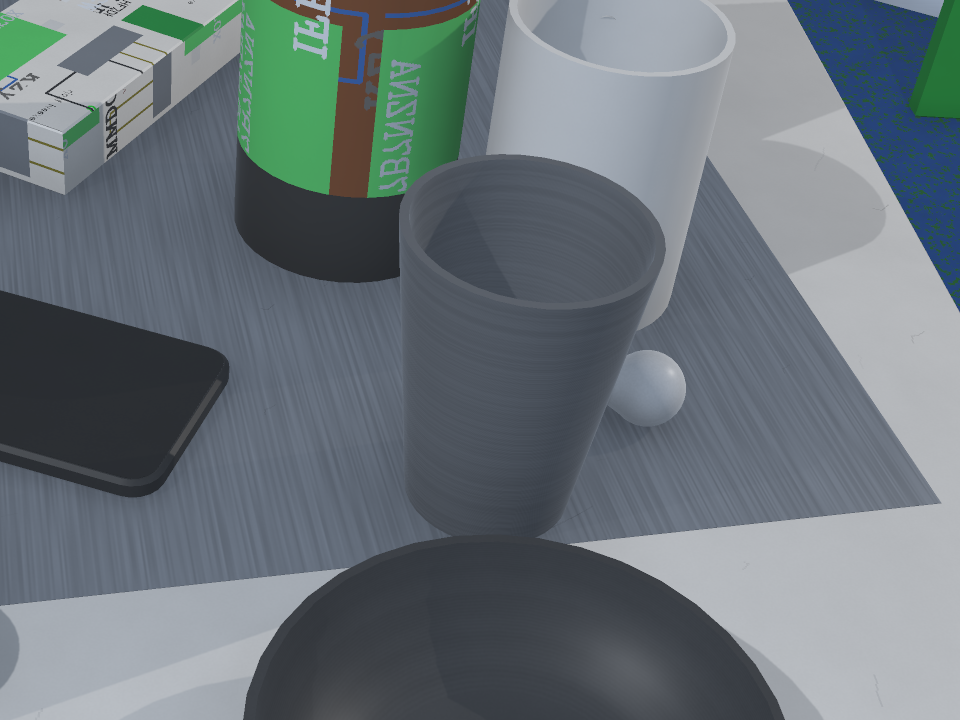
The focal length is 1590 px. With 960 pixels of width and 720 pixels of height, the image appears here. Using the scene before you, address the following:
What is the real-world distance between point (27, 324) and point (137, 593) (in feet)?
0.42

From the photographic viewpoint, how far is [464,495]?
50.6 cm

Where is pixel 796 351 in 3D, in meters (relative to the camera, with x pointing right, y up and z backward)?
(0.124, 0.003, -0.625)

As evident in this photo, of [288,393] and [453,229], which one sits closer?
[453,229]

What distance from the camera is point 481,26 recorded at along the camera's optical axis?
803 millimetres

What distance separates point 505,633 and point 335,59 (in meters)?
0.21

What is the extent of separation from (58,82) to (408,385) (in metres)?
0.25

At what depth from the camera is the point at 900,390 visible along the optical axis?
0.61 m

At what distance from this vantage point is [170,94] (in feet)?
2.29

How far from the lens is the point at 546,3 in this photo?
60.2 cm

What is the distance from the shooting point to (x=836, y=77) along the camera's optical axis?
2.85 metres

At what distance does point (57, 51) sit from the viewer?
671 millimetres

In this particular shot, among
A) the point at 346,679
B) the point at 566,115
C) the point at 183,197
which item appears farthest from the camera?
the point at 183,197

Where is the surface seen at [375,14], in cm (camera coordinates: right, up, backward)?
(-3.6, 11.9, -55.0)

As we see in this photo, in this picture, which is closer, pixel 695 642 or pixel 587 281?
pixel 695 642

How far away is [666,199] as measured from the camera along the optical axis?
0.58 m

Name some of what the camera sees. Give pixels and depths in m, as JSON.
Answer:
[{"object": "bulb", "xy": [648, 388], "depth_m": 0.560}]

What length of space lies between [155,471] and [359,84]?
15.6 cm
